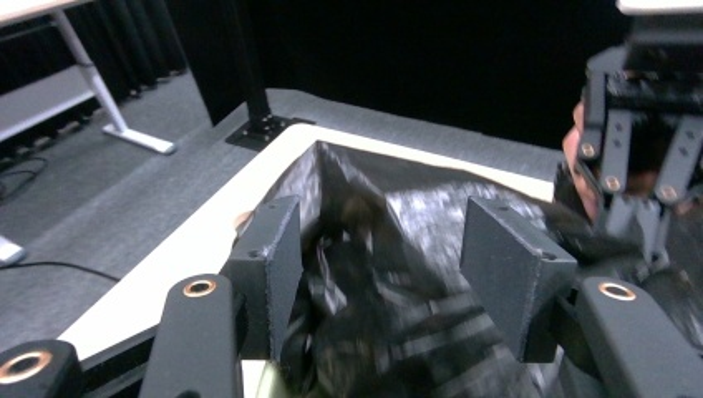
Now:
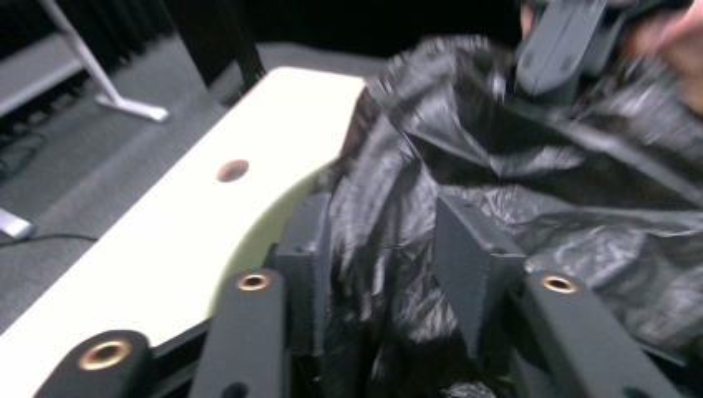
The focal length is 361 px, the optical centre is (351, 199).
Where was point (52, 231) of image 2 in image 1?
[43, 258]
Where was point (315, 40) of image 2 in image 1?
[323, 88]
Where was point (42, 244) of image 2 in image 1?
[31, 271]
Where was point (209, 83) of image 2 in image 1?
[217, 121]
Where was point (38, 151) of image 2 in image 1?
[39, 175]
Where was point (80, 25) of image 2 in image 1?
[98, 60]
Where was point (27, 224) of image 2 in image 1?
[19, 249]
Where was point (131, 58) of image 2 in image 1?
[142, 92]
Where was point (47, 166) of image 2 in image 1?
[45, 191]
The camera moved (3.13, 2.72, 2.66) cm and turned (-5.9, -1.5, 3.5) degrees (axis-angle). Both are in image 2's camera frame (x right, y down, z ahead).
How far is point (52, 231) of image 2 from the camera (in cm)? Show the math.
Same point in image 1: (43, 258)
Lens distortion: small
Corrected for the turn = (43, 258) rotated by (5.9, 1.5, -3.5) degrees = (66, 237)
Disparity in x = 66 - 52 = 14 px
Pixels from centre = 66 - 351 = -285 px
Depth = (focal length · move right - pixels from centre · move ahead) / disparity = (361 · 3.13 - (-285) · 2.66) / 14 = (1129.93 - (-758.1)) / 14 = 1888.03 / 14 = 134.9 cm
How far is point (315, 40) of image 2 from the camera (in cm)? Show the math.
Same point in image 1: (323, 88)
Lens distortion: small
Corrected for the turn = (323, 88) rotated by (5.9, 1.5, -3.5) degrees = (323, 48)
Disparity in x = 323 - 315 = 8 px, too small to triangulate
Estimated depth ≈ 155.6 cm
